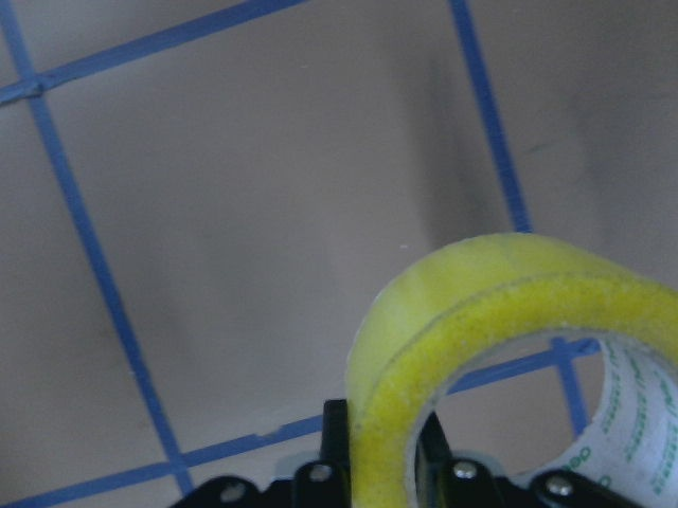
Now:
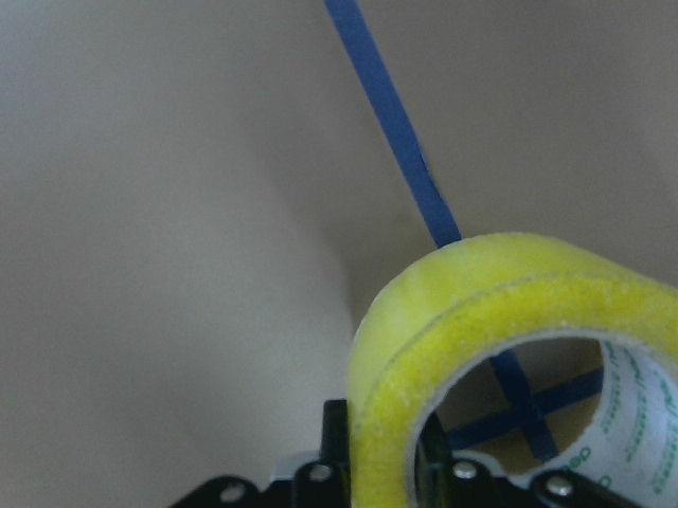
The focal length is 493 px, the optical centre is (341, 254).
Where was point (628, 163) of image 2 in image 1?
[272, 314]
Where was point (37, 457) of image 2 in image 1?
out of view
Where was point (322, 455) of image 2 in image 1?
on the gripper
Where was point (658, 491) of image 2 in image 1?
moved
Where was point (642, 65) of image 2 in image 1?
[280, 260]
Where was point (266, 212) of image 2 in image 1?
[55, 311]
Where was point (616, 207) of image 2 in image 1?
[264, 339]
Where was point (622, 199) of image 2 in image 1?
[268, 334]
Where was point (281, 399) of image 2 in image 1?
[54, 430]
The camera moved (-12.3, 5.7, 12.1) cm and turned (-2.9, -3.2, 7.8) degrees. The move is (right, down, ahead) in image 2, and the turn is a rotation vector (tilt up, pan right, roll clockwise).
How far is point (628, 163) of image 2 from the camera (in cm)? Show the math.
Match in image 1: (272, 314)
Lens distortion: small
Without the rotation = (272, 314) rotated by (2.9, 3.2, -7.8) degrees = (307, 295)
Disparity in x = 307 - 628 = -321 px
Pixels from centre = 307 - 341 = -34 px
Depth = (focal length * move right - pixels from centre * move ahead) / disparity = (493 * (-12.3) - (-34) * 12.1) / (-321) = (-6063.9 - (-411.4)) / (-321) = -5652.5 / (-321) = 17.6 cm
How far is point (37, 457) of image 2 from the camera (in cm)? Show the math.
Match in image 1: out of view, so can't triangulate
Depth ~ 21.6 cm
